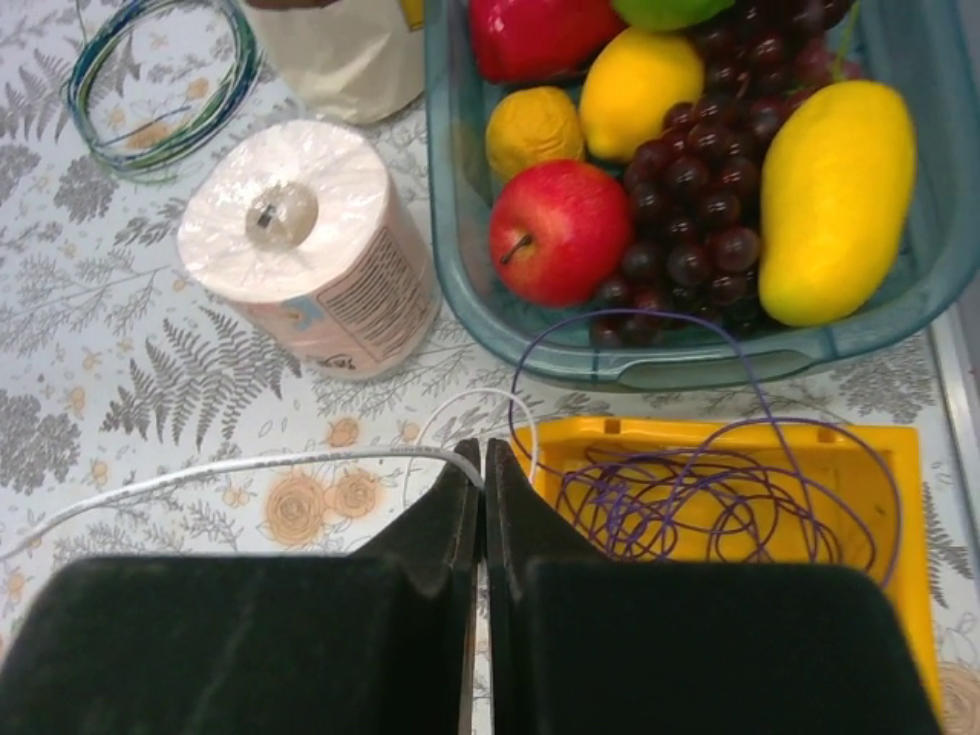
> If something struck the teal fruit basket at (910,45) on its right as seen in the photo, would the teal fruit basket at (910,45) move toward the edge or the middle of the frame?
the middle
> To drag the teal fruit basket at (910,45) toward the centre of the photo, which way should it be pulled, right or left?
left
